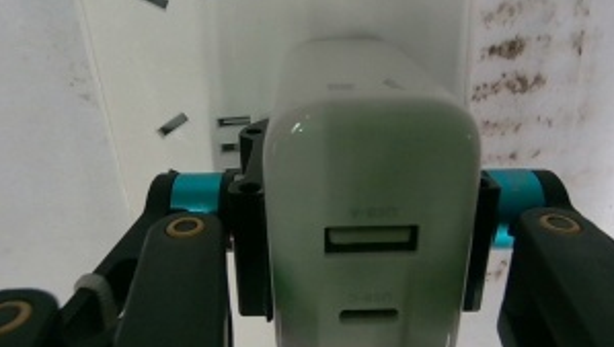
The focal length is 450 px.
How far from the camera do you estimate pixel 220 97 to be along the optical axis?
0.101 meters

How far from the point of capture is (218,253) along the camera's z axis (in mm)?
68

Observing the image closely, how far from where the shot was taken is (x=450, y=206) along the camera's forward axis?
6.3cm

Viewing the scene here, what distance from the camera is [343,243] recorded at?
0.066 m

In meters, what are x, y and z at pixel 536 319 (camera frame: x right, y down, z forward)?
(0.037, 0.024, 0.073)

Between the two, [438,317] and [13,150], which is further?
[13,150]

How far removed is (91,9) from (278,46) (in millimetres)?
40

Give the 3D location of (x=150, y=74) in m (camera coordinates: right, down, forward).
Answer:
(-0.035, -0.022, 0.098)

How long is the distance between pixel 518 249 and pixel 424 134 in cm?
3.2

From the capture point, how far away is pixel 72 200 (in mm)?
141

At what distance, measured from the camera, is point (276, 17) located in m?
0.094

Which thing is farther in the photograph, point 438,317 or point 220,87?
point 220,87

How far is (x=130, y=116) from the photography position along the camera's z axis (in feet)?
0.334

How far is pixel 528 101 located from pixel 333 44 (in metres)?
0.073

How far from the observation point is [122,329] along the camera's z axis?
5.4cm

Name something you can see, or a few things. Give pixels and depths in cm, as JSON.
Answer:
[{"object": "white plastic power strip", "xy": [278, 23], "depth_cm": 9.5}, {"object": "glossy white USB charger", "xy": [370, 249], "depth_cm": 6.6}]

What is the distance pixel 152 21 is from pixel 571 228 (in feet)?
0.292

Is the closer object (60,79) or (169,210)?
(169,210)
